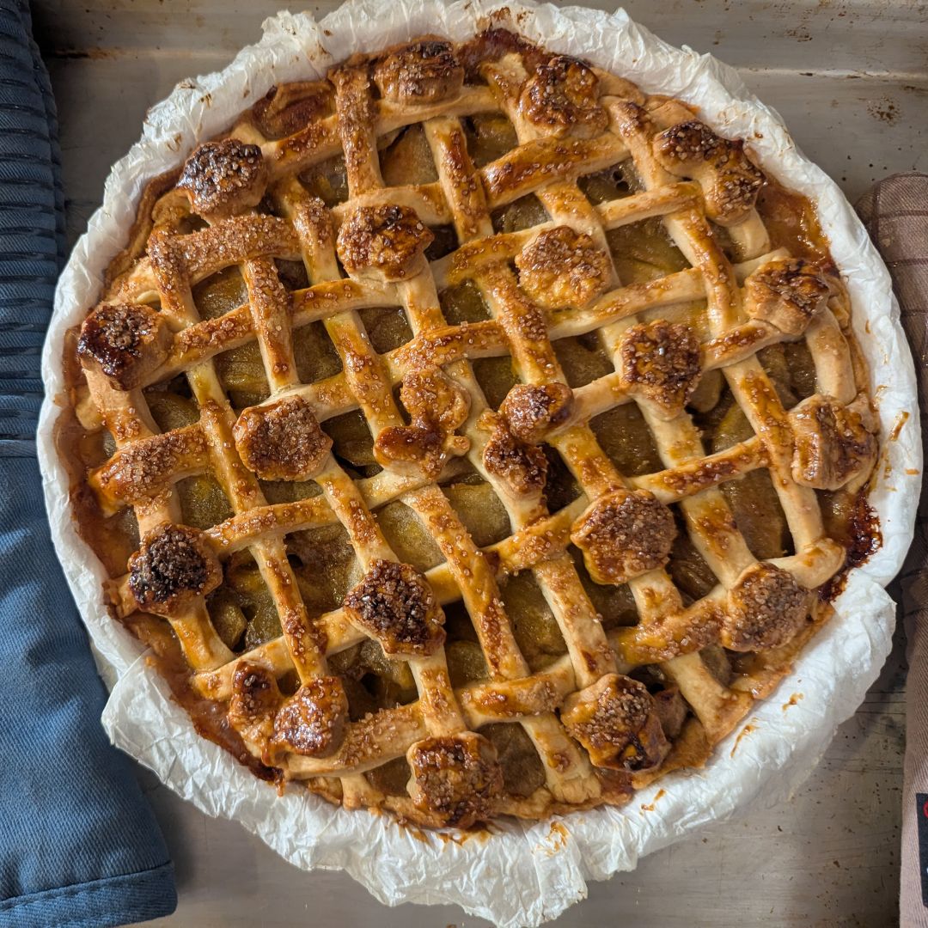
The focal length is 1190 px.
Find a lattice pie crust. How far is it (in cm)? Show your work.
Location: (472, 431)
Opposite edges: (76, 415), (872, 454)
Size in the image = sqrt((872 - 76)**2 + (454 - 415)**2) = 797 px
Actual size ~ 26.5 cm
Depth = focal length * actual size / size in the image = 1190 * 26.5 / 797 = 39.6 cm
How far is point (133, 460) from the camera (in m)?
0.390
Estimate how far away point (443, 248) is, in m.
0.412
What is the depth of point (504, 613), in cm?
38.7
